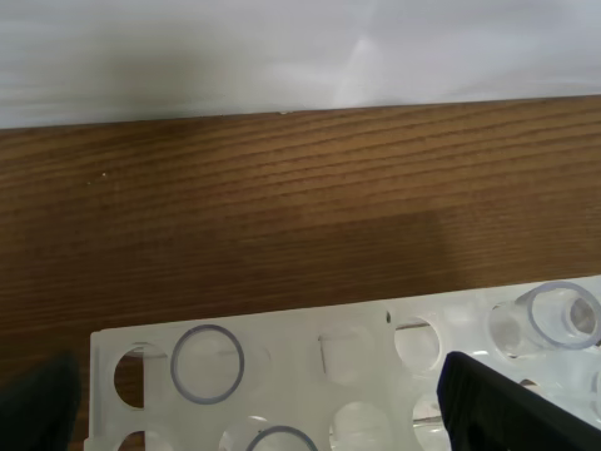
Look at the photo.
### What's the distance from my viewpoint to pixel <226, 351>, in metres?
about 0.126 metres

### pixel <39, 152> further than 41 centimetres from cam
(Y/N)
N

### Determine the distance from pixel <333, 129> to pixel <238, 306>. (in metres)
about 0.131 metres

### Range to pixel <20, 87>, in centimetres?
about 20.8 centimetres

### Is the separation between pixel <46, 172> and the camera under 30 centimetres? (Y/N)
Y

